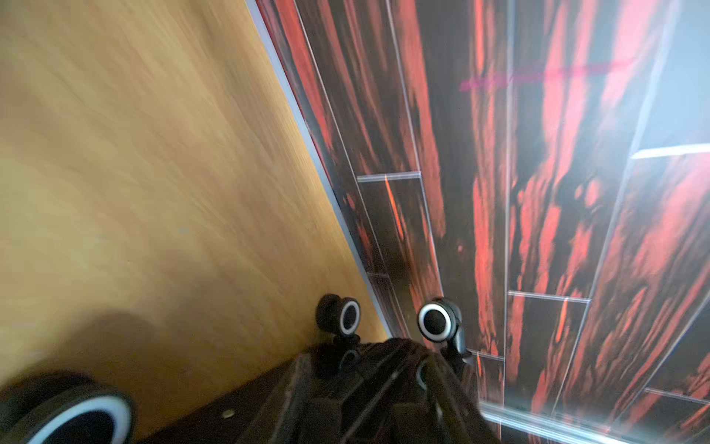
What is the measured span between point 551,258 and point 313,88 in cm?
40.5

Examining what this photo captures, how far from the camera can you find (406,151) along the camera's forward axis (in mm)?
344

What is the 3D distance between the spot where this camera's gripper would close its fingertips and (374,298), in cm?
50.4

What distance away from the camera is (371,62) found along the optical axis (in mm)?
292

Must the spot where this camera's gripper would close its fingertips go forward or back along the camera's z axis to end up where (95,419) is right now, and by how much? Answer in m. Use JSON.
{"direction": "forward", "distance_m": 0.068}

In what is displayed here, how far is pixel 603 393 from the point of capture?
1.600 feet

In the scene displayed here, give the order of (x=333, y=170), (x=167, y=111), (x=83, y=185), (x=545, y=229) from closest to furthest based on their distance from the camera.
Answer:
(x=83, y=185) < (x=167, y=111) < (x=545, y=229) < (x=333, y=170)

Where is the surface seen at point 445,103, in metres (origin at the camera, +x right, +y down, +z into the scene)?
(0.102, -0.129, 0.289)

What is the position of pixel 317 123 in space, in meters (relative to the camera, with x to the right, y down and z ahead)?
(-0.062, -0.138, 0.373)

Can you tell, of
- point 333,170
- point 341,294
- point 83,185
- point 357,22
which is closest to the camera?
point 83,185

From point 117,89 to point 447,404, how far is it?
284 millimetres

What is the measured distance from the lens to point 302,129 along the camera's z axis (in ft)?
1.27

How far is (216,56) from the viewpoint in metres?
0.26

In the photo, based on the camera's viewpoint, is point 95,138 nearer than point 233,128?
Yes

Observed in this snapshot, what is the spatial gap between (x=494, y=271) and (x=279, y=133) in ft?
1.27

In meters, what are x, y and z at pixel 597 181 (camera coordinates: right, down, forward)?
(0.267, -0.042, 0.276)

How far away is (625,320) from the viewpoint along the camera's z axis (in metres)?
0.37

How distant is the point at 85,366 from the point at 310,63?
349 millimetres

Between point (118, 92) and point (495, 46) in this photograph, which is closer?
point (118, 92)

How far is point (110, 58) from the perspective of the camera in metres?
0.19

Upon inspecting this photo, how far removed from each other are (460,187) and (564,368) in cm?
43.4

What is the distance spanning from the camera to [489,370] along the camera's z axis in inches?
23.19

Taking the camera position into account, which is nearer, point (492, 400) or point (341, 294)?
point (341, 294)

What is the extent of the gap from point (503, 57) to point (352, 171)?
9.02 inches

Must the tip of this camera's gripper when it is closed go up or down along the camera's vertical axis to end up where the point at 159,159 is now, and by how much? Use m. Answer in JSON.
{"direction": "up", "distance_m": 0.101}

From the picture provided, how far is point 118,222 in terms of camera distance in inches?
7.51

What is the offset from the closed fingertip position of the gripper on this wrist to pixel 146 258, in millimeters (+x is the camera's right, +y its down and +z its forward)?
(-176, -21, 111)
